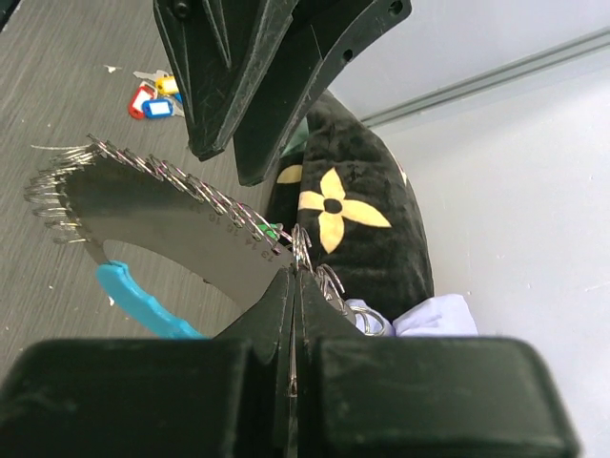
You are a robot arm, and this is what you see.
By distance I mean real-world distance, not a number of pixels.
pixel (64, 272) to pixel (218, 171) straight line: 26 cm
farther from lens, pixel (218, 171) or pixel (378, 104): Pixel (378, 104)
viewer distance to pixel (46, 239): 37 cm
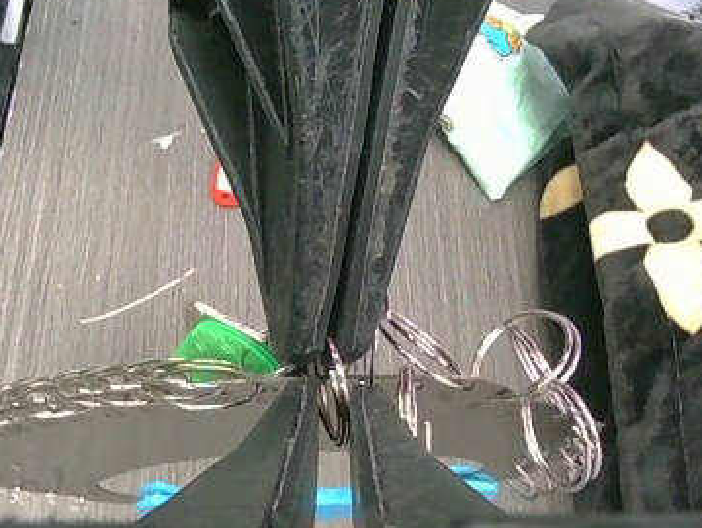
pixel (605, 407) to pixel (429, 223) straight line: 19 cm
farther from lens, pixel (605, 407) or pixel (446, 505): Pixel (605, 407)
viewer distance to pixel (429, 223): 59 cm
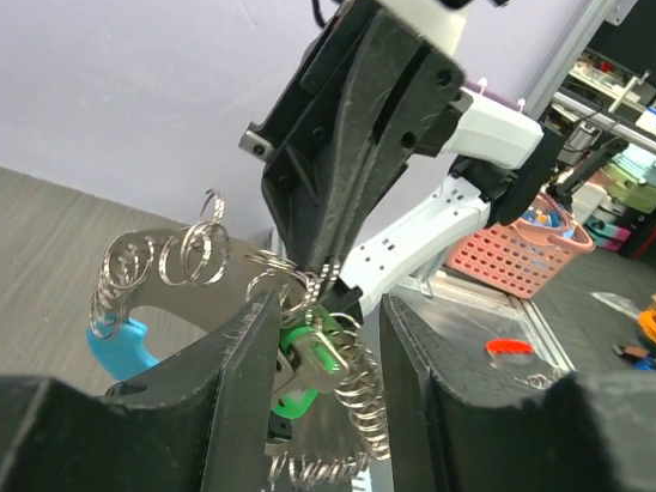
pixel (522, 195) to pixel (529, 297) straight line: 53 cm
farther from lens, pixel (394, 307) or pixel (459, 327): Pixel (459, 327)
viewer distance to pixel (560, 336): 285 cm
